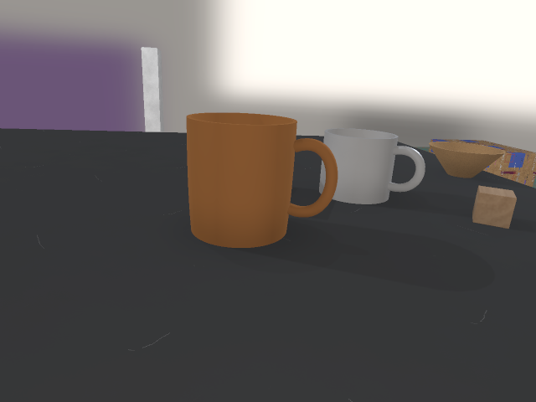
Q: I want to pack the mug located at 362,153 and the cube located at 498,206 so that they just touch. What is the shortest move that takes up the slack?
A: around 56 mm
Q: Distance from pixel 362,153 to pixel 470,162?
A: around 240 mm
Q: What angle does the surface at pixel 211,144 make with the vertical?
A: around 0°
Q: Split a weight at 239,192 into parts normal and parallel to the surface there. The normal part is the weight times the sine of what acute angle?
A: around 1°
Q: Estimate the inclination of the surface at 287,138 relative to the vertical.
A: around 0°
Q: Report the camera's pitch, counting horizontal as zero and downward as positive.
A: around 18°
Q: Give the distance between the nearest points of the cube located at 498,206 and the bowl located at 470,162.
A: around 154 mm
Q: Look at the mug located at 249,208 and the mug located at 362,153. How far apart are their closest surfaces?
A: around 99 mm
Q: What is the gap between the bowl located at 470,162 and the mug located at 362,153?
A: around 144 mm
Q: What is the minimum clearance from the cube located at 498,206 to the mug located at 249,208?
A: around 172 mm
